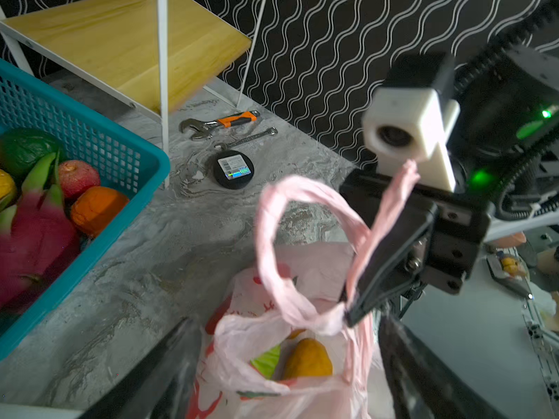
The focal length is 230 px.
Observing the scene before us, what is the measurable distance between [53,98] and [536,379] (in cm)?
105.5

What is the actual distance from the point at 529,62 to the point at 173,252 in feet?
1.46

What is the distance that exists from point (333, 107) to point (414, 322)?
1.704ft

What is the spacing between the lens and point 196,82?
0.35m

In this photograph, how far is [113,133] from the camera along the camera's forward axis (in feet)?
1.08

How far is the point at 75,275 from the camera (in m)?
0.24

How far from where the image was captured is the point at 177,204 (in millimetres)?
425

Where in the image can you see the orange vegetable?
[306,359]

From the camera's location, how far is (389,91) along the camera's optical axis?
0.11m

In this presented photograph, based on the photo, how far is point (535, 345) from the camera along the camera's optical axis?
589 mm

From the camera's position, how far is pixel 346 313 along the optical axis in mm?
140

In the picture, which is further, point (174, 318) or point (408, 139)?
point (174, 318)

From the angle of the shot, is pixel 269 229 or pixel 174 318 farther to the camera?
pixel 174 318

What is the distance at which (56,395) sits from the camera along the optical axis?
278mm

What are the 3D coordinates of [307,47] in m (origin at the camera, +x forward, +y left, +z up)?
(0.543, -0.070, 0.367)

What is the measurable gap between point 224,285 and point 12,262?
0.765 feet

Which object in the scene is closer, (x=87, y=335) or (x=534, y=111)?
(x=534, y=111)

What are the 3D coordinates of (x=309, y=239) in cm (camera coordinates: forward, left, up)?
(49.4, -6.4, -5.7)
